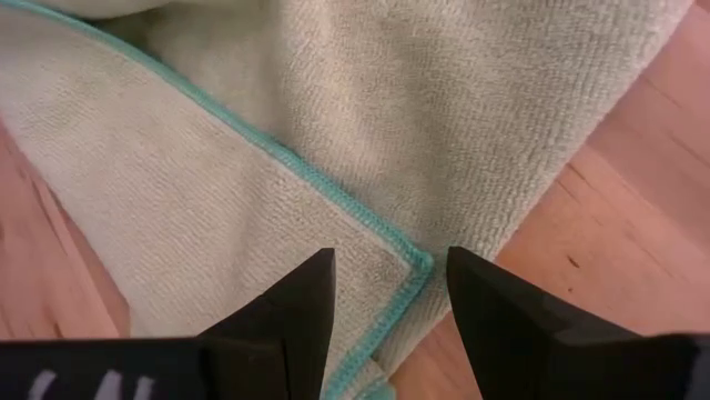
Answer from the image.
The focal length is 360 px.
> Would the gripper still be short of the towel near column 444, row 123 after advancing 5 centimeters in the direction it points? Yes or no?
no
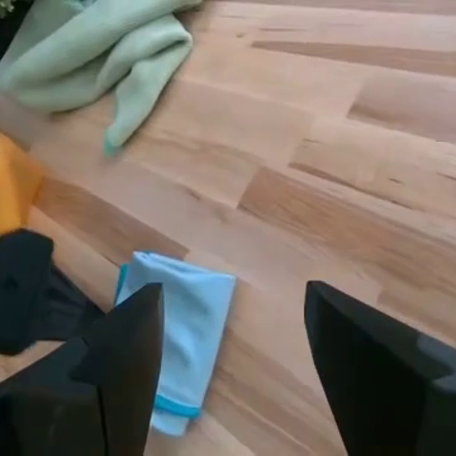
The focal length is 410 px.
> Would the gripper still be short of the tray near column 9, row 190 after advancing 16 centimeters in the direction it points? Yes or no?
yes
